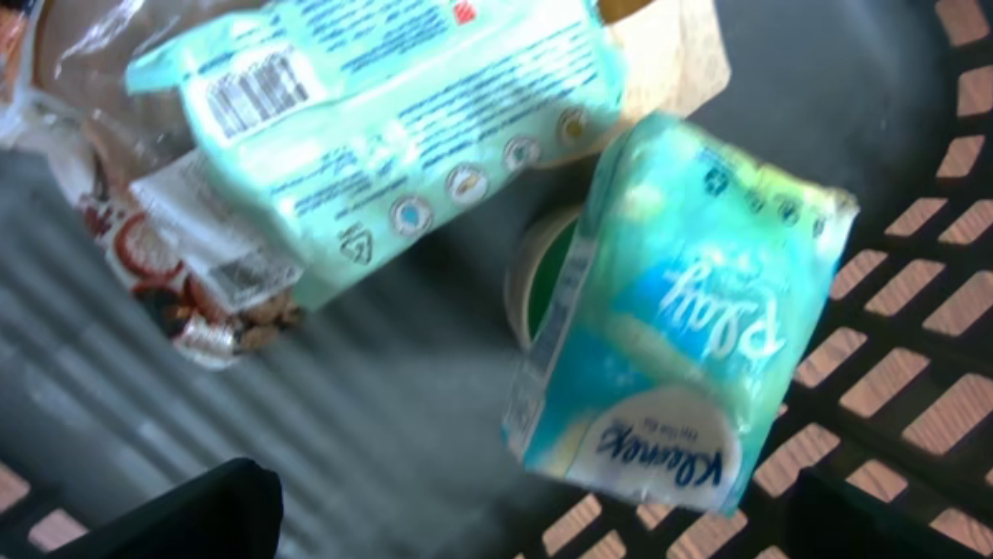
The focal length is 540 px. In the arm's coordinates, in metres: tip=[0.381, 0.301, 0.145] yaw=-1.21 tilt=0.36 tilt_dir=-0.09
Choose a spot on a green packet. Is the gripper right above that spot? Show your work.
Green packet: pixel (372, 106)
Going straight down, the gripper lands at: (509, 452)
Gap right in the picture ≈ -0.031 m
Gap up in the picture ≈ 0.078 m
Picture right, in the arm's axes = (cos(yaw), sin(yaw)) = (cos(-1.21), sin(-1.21)) = (0.353, -0.936)
Picture up, in the arm's axes = (-sin(yaw), cos(yaw)) = (0.936, 0.353)
Move = gap right * picture right + gap up * picture up = -0.031 * (0.353, -0.936) + 0.078 * (0.936, 0.353) = (0.062, 0.057) m
New position = tip + move = (0.381, 0.301) + (0.062, 0.057) = (0.443, 0.358) m
Length of the move = sqrt(0.062^2 + 0.057^2) = 0.084 m
Lined up (within 0.02 m)? 0.084 >= 0.02, so no
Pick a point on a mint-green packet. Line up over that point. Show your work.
Mint-green packet: pixel (688, 299)
Going straight down, the gripper lands at: (509, 452)
Gap right in the picture ≈ 0.034 m
Gap up in the picture ≈ 0.033 m
Picture right, in the arm's axes = (cos(yaw), sin(yaw)) = (cos(-1.21), sin(-1.21)) = (0.353, -0.936)
Picture up, in the arm's axes = (-sin(yaw), cos(yaw)) = (0.936, 0.353)
Move = gap right * picture right + gap up * picture up = 0.034 * (0.353, -0.936) + 0.033 * (0.936, 0.353) = (0.043, -0.020) m
New position = tip + move = (0.381, 0.301) + (0.043, -0.020) = (0.424, 0.281) m
Length of the move = sqrt(0.043^2 + (-0.020)^2) = 0.047 m
Lined up already (within 0.02 m)? 0.047 >= 0.02, so no
